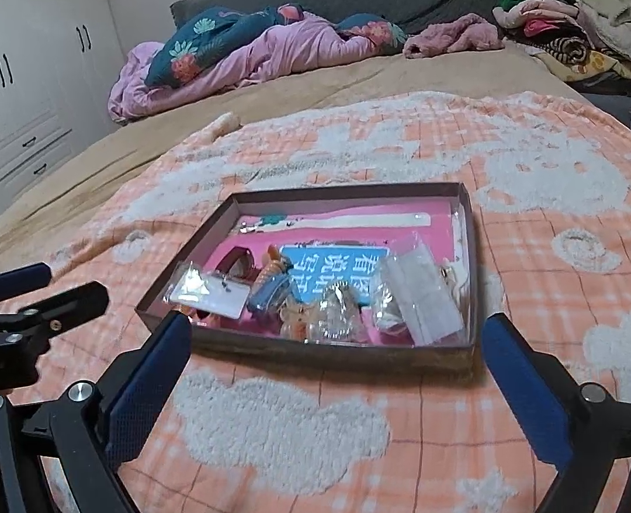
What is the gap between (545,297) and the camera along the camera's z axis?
0.862 ft

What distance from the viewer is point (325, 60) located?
1.383 meters

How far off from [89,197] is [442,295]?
2.887 ft

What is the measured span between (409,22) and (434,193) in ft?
5.869

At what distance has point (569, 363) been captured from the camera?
0.691ft

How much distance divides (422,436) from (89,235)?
1.878 ft

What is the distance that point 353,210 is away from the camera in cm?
43.6

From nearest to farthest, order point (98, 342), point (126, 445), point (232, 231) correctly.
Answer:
point (126, 445) → point (98, 342) → point (232, 231)

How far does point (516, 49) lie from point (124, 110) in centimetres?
185.2

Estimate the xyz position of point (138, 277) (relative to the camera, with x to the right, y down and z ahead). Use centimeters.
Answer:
(-23.6, 3.2, 43.8)

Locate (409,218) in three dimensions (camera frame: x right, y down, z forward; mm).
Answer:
(108, -43, 403)

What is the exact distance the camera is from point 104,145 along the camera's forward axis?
1296 mm

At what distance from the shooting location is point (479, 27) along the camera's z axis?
1.191 metres

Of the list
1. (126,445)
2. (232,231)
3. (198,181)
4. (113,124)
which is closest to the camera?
(126,445)

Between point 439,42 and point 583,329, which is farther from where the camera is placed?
point 439,42

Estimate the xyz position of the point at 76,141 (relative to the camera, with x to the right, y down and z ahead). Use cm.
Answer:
(-178.2, -78.6, 211.2)

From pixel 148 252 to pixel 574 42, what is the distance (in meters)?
1.705

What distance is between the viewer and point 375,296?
28.8 cm

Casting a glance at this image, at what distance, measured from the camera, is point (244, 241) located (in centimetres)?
44.4

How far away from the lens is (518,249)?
1.033 feet

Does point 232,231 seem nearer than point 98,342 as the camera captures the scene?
No

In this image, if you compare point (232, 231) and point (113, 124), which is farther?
point (113, 124)

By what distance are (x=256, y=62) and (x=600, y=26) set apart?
5.265 ft
